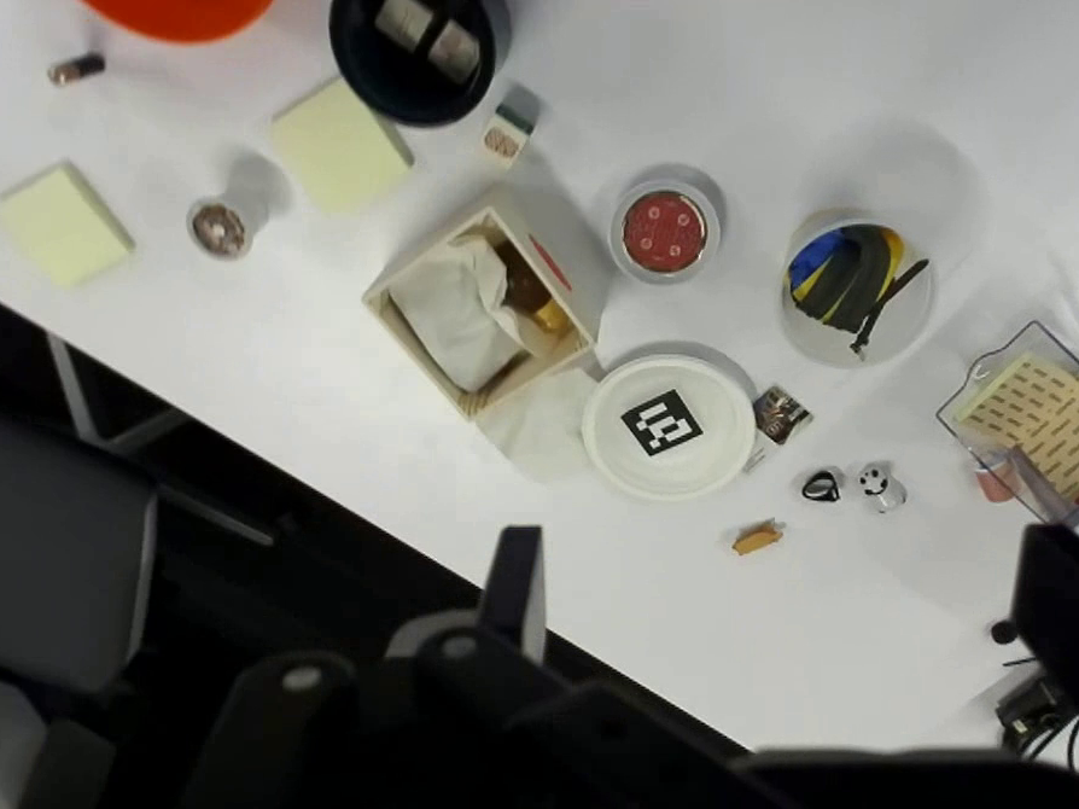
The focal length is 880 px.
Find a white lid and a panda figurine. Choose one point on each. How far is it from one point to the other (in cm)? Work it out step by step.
White lid: pixel (666, 412), depth ≈ 78.8 cm
Panda figurine: pixel (881, 487), depth ≈ 81.4 cm
Gap across the image ≈ 21.0 cm
Depth gap = 81.4 − 78.8 = 2.6 cm
Straight-line distance = √(gap across the image² + depth gap²) = √(21.0² + 2.6²) = 21.2 cm
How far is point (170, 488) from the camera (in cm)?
175.0
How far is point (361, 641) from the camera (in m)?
2.115
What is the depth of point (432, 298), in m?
0.703
